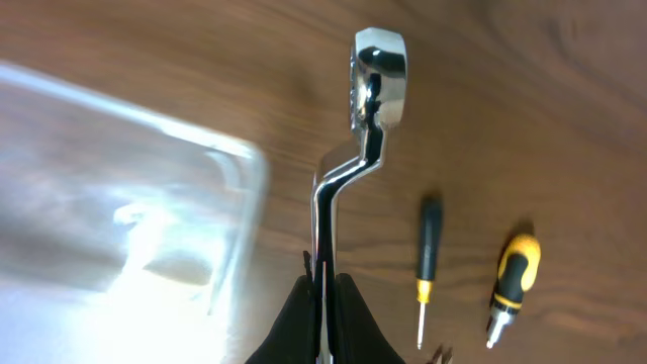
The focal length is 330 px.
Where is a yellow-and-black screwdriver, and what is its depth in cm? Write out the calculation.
Position in the image: (522, 254)
Opposite edges: (502, 332), (526, 235)
Span in pixels = sqrt((526 - 502)**2 + (332 - 235)**2) = 100 px
True span ~ 10.1 cm
Distance = focal length * true span / span in pixels = 330 * 10.1 / 100 = 33.3 cm
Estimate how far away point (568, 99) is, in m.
0.318
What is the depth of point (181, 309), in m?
0.295
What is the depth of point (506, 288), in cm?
31.1
